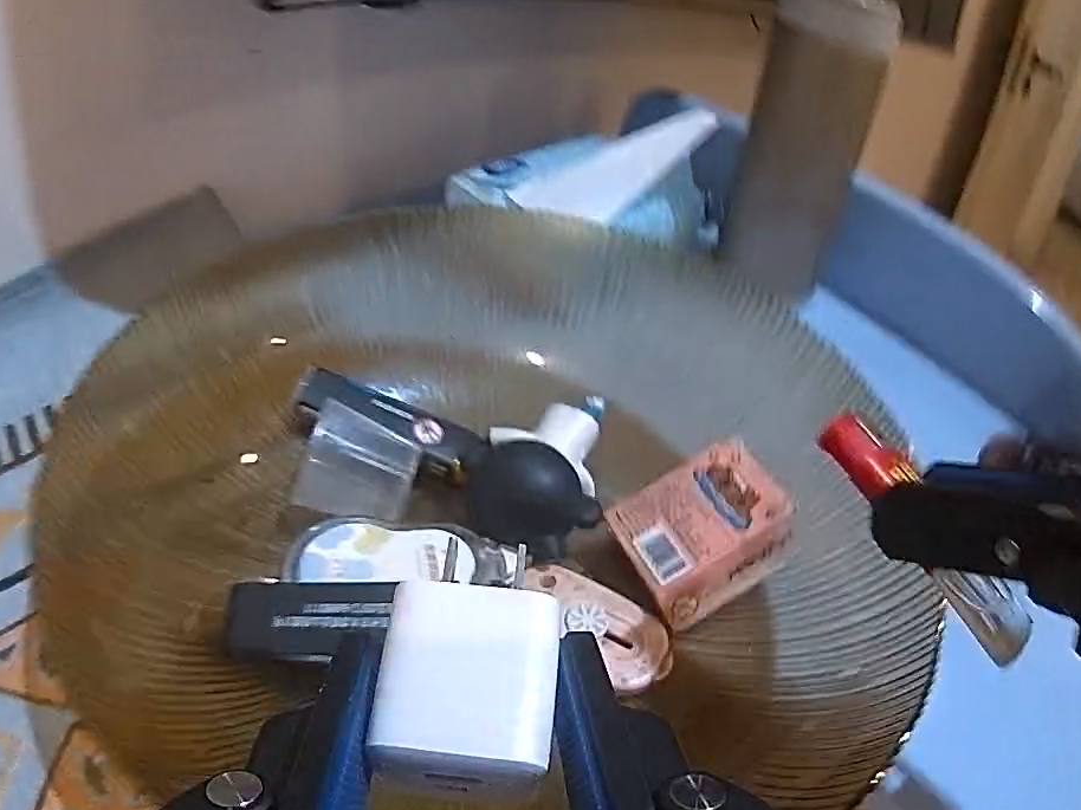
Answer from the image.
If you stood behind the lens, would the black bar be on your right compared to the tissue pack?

no

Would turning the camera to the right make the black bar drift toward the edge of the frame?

yes

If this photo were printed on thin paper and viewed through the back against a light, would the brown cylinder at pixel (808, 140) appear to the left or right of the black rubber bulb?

left

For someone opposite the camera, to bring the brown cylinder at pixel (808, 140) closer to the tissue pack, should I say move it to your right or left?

right

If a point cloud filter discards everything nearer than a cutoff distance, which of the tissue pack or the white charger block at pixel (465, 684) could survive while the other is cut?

the tissue pack

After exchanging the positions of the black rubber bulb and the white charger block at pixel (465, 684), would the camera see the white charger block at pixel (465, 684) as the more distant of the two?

yes

